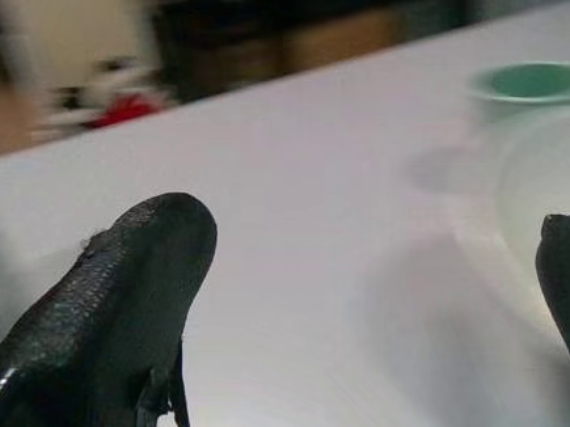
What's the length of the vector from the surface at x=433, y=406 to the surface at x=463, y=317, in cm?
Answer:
5.4
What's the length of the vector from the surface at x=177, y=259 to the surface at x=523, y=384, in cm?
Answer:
20.6
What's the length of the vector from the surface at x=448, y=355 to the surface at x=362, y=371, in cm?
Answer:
4.2
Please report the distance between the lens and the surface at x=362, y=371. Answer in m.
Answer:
0.258
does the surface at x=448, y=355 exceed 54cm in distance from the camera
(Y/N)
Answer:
N
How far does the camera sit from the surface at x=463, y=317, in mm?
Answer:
269
